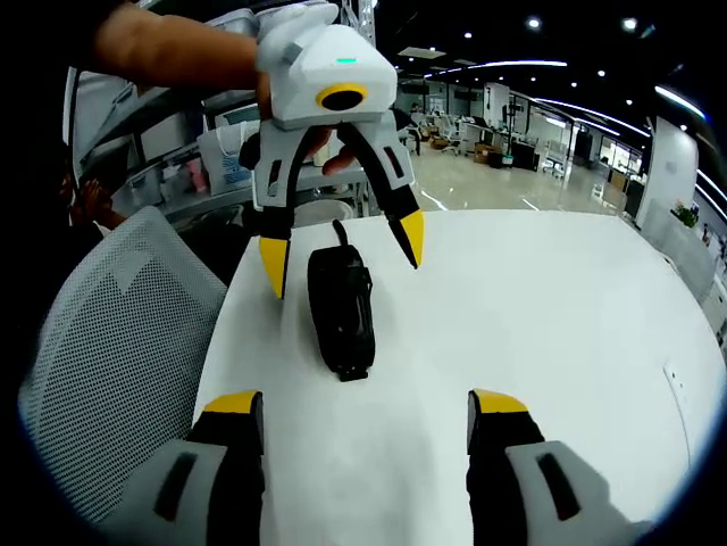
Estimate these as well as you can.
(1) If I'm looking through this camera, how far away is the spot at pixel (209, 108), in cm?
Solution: Approximately 135.1 cm.
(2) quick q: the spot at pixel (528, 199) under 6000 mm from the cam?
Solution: yes
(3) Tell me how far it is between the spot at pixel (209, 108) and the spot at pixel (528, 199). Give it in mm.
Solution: Just about 3809 mm.
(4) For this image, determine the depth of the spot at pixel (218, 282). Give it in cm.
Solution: Depth: 29.1 cm.
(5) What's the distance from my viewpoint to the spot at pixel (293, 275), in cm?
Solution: Roughly 29.7 cm.
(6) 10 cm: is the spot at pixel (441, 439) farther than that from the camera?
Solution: yes
